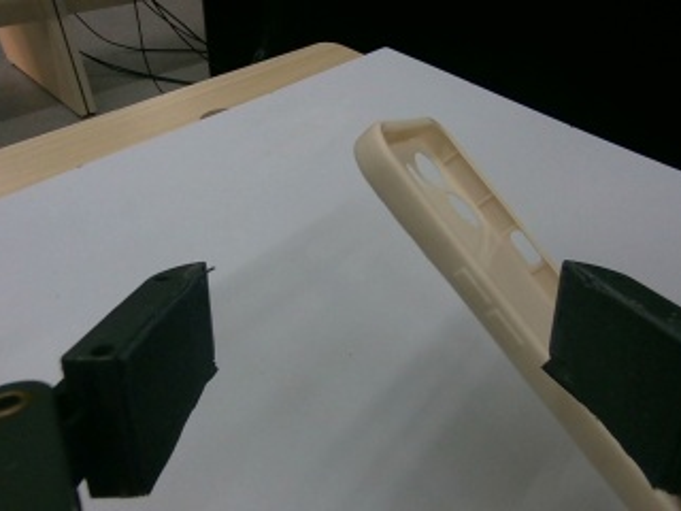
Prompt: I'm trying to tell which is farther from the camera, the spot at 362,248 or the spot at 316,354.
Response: The spot at 362,248

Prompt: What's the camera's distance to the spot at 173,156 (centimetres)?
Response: About 38.0 cm

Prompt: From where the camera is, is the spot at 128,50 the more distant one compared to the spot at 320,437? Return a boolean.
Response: True

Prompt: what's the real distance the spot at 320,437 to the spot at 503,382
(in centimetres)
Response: About 10.9 cm

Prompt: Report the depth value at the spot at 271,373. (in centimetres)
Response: About 25.1 cm

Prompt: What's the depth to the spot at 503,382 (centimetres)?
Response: About 26.2 cm

